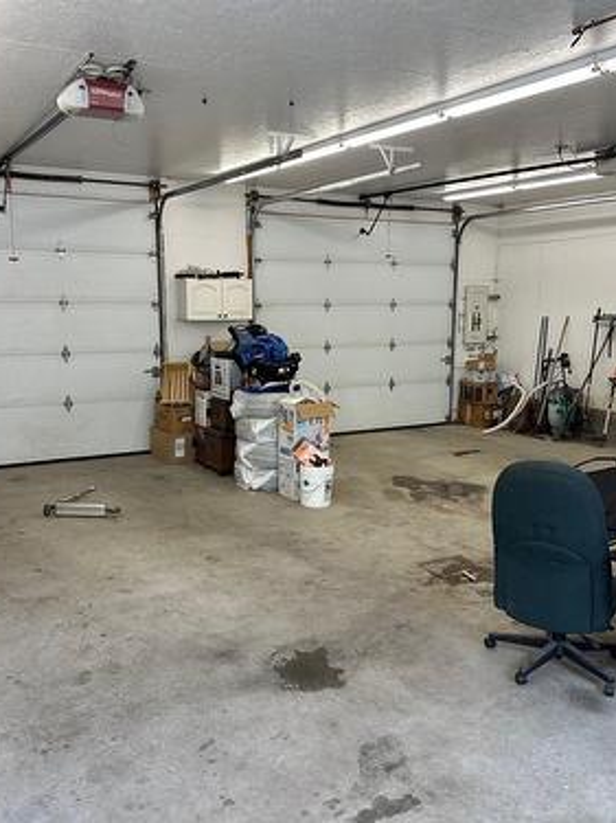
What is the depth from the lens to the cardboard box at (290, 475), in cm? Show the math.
Edge pixels: (289, 455), (288, 500)
Actual span parallel to the image plane ≈ 36.3 cm
Apparent span = √((289 − 288)² + (500 − 455)²) = 45 px
Focal length ≈ 710 px
Distance = focal length × actual span / apparent span = 710 × 36.3 / 45 = 572.7 cm
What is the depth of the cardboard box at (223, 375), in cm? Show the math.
Edge pixels: (225, 357), (225, 399)
Actual span parallel to the image plane ≈ 37.4 cm
Apparent span = 399 − 357 = 42 px
Distance = focal length × actual span / apparent span = 710 × 37.4 / 42 = 632.2 cm
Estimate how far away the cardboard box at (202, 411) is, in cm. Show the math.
Edge pixels: (203, 390), (201, 427)
Actual span parallel to the image plane ≈ 35.2 cm
Apparent span = √((203 − 201)² + (427 − 390)²) = 37 px
Distance = focal length × actual span / apparent span = 710 × 35.2 / 37 = 675.5 cm
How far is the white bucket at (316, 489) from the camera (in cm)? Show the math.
Edge pixels: (316, 466), (316, 509)
Actual span parallel to the image plane ≈ 33.8 cm
Apparent span = 509 − 466 = 43 px
Distance = focal length × actual span / apparent span = 710 × 33.8 / 43 = 558.1 cm
